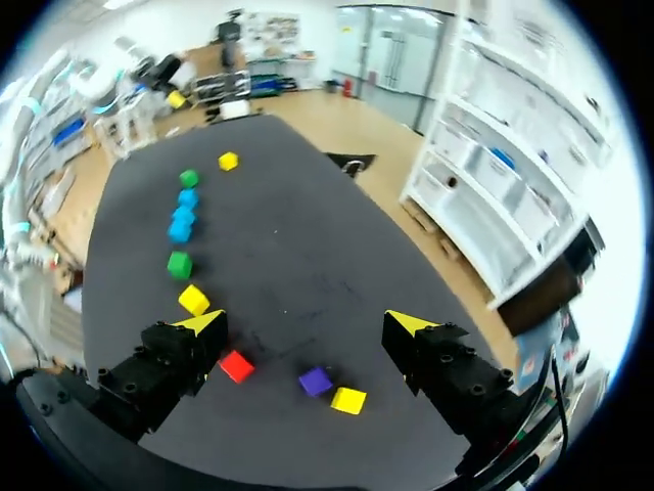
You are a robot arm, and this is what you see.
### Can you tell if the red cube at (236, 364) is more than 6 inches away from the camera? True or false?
True.

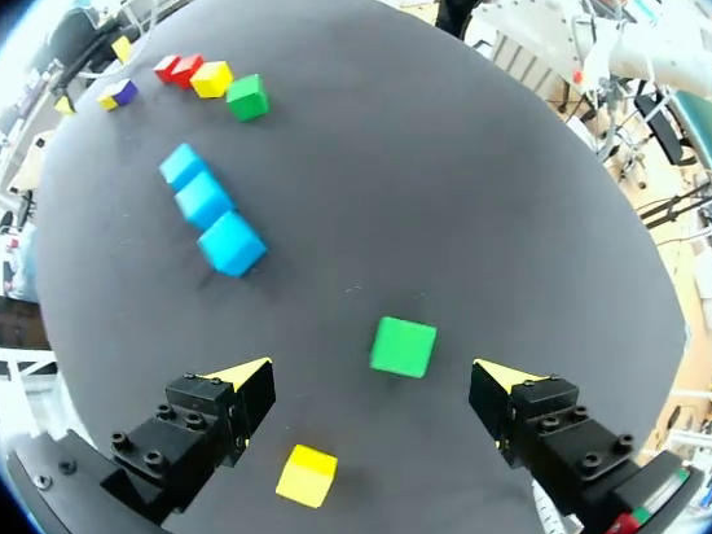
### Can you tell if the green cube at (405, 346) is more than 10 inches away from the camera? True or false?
False.

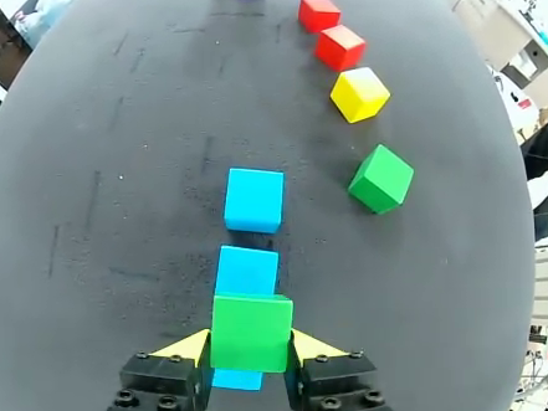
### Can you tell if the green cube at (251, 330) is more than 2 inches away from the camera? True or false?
True.

